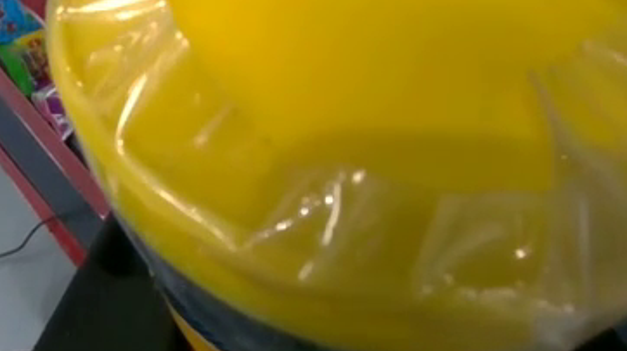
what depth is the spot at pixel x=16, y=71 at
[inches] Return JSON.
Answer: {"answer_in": 32.9}
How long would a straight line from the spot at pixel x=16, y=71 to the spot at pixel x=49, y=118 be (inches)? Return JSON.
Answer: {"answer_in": 4.4}
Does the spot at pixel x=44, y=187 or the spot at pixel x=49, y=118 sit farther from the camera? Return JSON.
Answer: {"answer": "spot at pixel x=44, y=187"}
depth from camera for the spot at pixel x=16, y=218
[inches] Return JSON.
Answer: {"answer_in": 48.5}
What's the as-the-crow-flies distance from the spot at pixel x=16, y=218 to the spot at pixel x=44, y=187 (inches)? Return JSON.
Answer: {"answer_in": 5.1}
